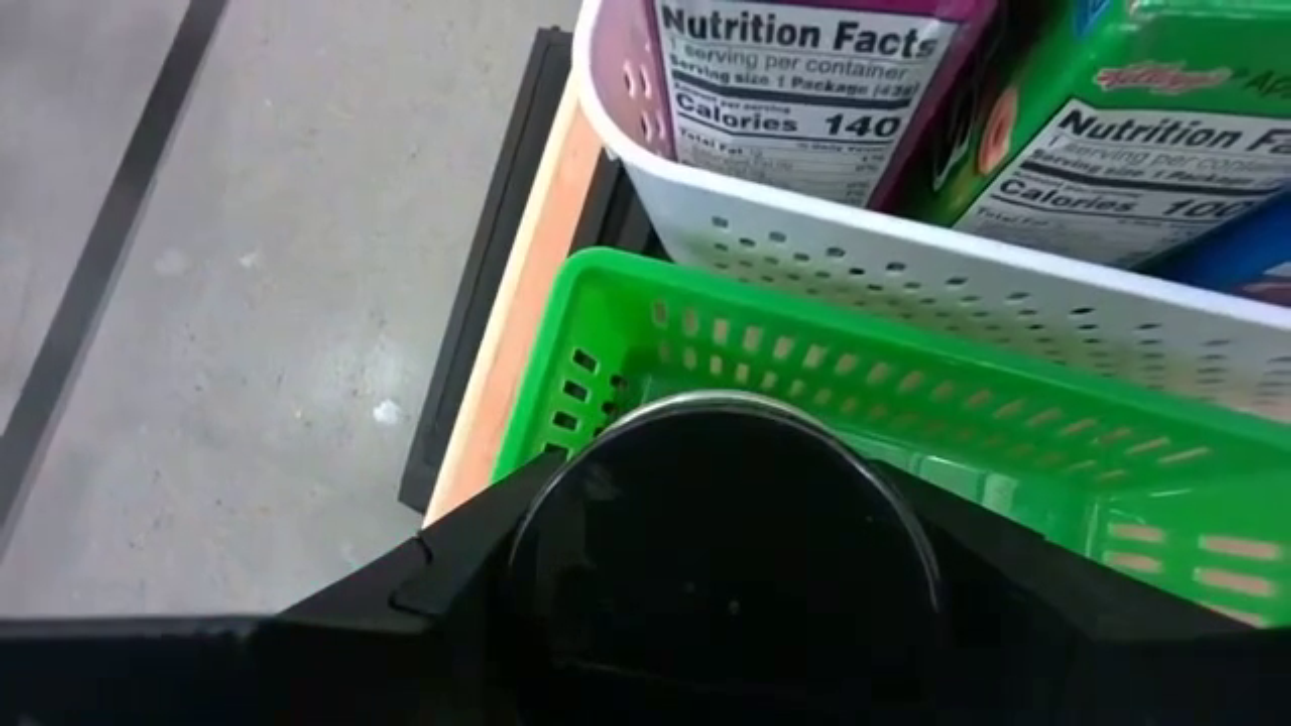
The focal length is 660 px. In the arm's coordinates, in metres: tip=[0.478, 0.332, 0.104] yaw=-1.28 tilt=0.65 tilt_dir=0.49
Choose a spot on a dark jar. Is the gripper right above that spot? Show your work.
Dark jar: at (721, 533)
Spot straight below the gripper: (711, 483)
Error right in the image: about 0.003 m
Error up in the image: about -0.009 m
Image right, in the arm's axes = (cos(yaw), sin(yaw)) = (cos(-1.28), sin(-1.28)) = (0.287, -0.958)
Image up, in the arm's axes = (-sin(yaw), cos(yaw)) = (0.958, 0.287)
Move = error right * image right + error up * image up = 0.003 * (0.287, -0.958) + (-0.009) * (0.958, 0.287) = (-0.008, -0.005) m
Goal = tip + move = (0.478, 0.332) + (-0.008, -0.005) = (0.470, 0.327) m
Distance to move = sqrt((-0.008)^2 + (-0.005)^2) = 0.009 m
Lined up (within 0.02 m)? 0.009 < 0.02, so yes
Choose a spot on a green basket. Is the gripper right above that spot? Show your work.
Green basket: at (1049, 432)
Spot straight below the gripper: (711, 483)
Error right in the image: about 0.072 m
Error up in the image: about 0.014 m
Image right, in the arm's axes = (cos(yaw), sin(yaw)) = (cos(-1.28), sin(-1.28)) = (0.287, -0.958)
Image up, in the arm's axes = (-sin(yaw), cos(yaw)) = (0.958, 0.287)
Move = error right * image right + error up * image up = 0.072 * (0.287, -0.958) + 0.014 * (0.958, 0.287) = (0.034, -0.065) m
Goal = tip + move = (0.478, 0.332) + (0.034, -0.065) = (0.512, 0.267) m
Distance to move = sqrt(0.034^2 + (-0.065)^2) = 0.073 m
Lined up (within 0.02 m)? 0.073 >= 0.02, so no
